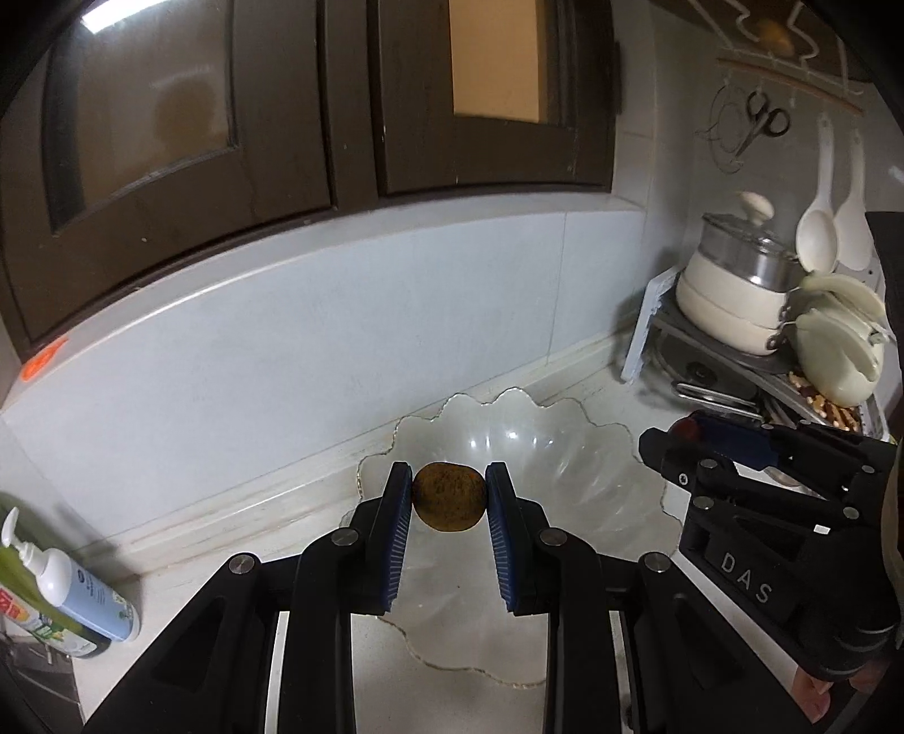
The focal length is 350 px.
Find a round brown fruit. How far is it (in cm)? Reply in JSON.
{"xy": [448, 497], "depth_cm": 10.9}
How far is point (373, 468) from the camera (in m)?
0.299
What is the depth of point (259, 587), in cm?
5.5
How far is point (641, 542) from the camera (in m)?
0.251
